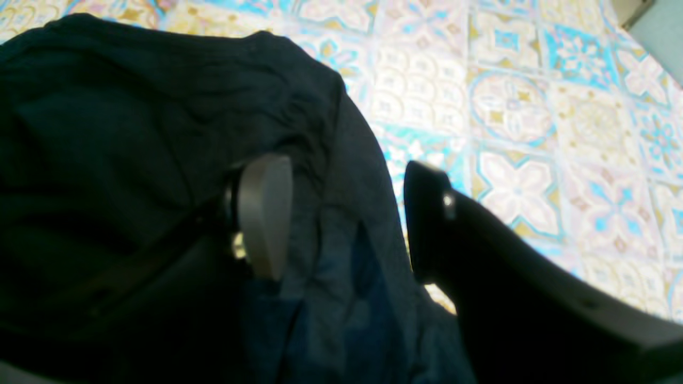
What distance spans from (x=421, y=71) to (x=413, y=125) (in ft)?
0.200

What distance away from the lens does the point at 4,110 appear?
18.8 cm

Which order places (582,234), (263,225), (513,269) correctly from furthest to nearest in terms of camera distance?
(582,234) > (263,225) > (513,269)

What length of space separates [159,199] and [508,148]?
0.881ft

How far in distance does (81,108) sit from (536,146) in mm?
353

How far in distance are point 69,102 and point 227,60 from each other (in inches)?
4.32

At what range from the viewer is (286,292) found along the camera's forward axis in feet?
0.578

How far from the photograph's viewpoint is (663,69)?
1.073 ft

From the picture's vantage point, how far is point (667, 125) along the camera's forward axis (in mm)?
293

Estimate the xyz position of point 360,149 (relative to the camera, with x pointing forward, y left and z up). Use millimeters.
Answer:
(216, -14, 32)

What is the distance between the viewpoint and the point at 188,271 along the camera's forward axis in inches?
2.68

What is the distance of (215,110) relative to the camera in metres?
0.213

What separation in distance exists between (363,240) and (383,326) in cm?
5.2

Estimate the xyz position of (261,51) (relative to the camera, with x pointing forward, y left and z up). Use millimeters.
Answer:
(236, 65, 115)

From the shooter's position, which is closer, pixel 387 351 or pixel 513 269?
pixel 513 269

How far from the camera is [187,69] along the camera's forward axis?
0.727 feet

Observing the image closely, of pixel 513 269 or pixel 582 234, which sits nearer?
pixel 513 269

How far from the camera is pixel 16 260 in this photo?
0.478 ft

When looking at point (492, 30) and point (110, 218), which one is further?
point (492, 30)

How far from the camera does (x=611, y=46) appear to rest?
326 mm

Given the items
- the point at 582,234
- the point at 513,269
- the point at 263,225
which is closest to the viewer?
the point at 513,269

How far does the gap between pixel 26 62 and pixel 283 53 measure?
0.182m

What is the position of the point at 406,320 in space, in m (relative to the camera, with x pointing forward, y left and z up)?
(0.178, -0.039, -0.078)
